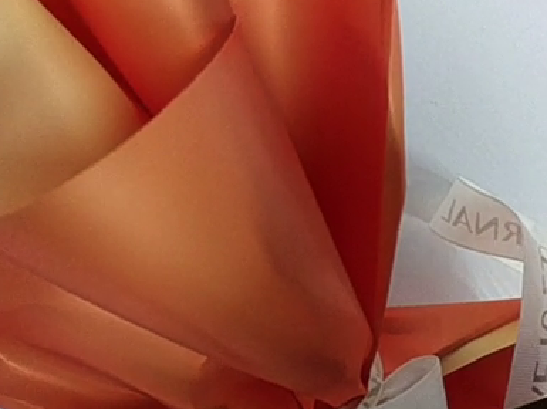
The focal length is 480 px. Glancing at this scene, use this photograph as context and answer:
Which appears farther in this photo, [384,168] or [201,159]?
[384,168]

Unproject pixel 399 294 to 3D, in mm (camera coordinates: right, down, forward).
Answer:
(50, 36, 186)

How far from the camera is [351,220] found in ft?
0.39

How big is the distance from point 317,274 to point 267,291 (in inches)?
0.61

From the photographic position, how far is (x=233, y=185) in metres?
0.07

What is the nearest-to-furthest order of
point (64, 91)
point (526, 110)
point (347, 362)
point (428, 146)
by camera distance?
point (64, 91)
point (347, 362)
point (428, 146)
point (526, 110)

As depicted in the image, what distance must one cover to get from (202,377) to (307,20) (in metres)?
0.09

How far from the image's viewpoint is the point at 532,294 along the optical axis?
0.13 m

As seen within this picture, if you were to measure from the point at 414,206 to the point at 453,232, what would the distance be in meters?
0.02

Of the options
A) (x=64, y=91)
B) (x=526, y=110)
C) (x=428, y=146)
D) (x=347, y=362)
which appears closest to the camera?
(x=64, y=91)

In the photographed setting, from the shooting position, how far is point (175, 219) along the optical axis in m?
0.06

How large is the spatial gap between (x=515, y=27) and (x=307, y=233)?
8.73 inches

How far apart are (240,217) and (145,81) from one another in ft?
0.09

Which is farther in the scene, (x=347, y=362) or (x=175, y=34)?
(x=347, y=362)

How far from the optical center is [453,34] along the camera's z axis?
22.2 centimetres

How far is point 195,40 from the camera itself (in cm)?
7.2

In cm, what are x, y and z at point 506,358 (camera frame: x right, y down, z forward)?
(7.2, 4.9, 13.4)

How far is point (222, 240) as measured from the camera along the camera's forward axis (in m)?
0.07

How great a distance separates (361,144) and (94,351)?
0.08 metres

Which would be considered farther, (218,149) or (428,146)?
(428,146)

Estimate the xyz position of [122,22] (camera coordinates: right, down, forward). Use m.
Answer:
(-0.024, -0.028, 0.070)

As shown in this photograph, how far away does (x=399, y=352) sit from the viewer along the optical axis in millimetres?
134

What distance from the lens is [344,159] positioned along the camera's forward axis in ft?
0.39
